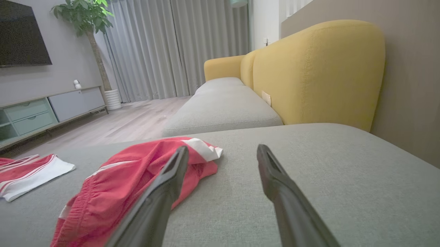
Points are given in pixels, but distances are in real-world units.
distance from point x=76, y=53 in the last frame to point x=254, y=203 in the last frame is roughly 152.9 in
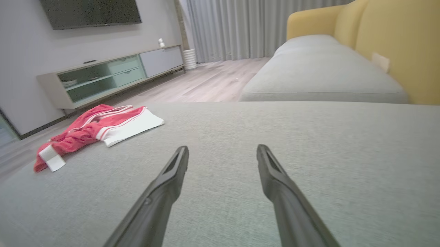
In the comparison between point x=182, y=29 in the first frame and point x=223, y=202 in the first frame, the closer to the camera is point x=223, y=202 in the first frame.
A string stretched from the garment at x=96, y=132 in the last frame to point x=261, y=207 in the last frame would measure 15.2 in.
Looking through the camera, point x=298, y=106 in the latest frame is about 14.9 in away.
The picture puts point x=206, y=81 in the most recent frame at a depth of 94.9 in.
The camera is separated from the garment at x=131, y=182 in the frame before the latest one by 9.1 in.
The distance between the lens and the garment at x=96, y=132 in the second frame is 14.8 in.
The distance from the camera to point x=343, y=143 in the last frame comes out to 9.6 in.
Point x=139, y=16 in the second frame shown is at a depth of 97.8 in.
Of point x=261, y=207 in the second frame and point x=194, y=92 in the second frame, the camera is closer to point x=261, y=207 in the second frame.
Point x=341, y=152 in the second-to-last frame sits 13.5 in from the camera.
